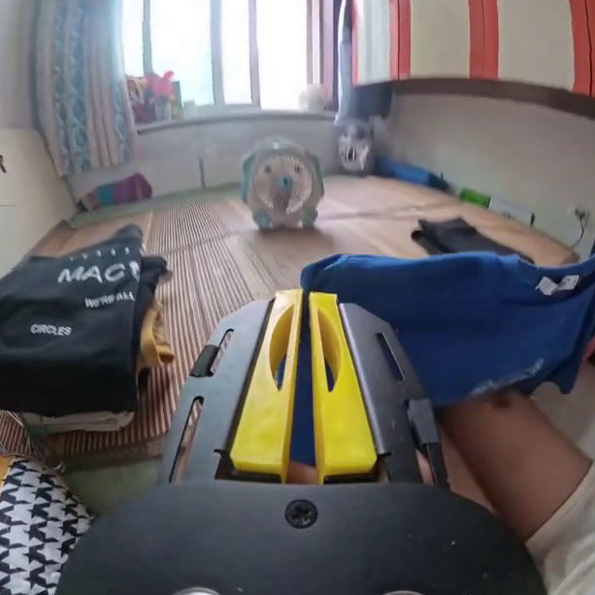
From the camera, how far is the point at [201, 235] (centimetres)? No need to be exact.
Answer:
Its depth is about 106 cm.
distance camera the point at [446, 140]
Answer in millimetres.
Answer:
The depth is 1607 mm.
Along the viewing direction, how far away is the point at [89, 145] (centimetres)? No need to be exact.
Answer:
The depth is 130 cm.
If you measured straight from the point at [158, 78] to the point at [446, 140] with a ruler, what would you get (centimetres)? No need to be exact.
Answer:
I'd say 213 cm.
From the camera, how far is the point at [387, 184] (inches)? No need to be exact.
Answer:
The depth is 69 in.
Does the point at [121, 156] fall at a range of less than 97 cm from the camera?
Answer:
No.
